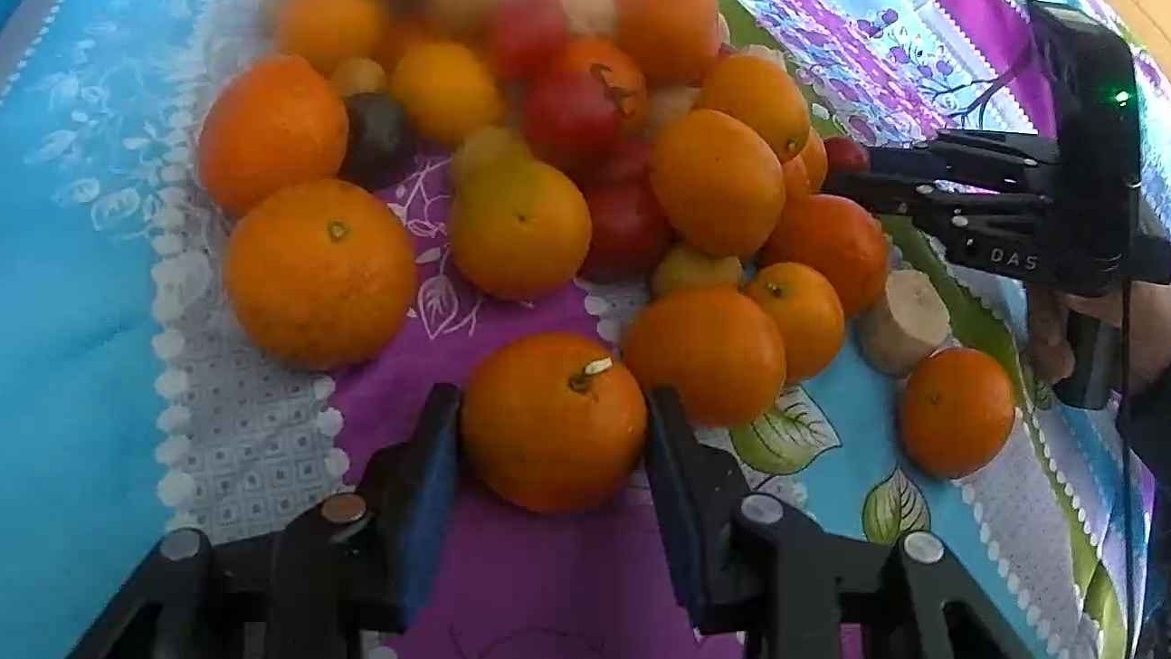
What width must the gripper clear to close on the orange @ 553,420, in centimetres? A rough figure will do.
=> approximately 4 cm
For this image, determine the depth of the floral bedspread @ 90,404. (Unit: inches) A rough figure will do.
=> approximately 3 in
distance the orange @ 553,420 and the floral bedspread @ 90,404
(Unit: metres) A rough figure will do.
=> approximately 0.10 m
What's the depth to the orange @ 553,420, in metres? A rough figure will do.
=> approximately 0.10 m
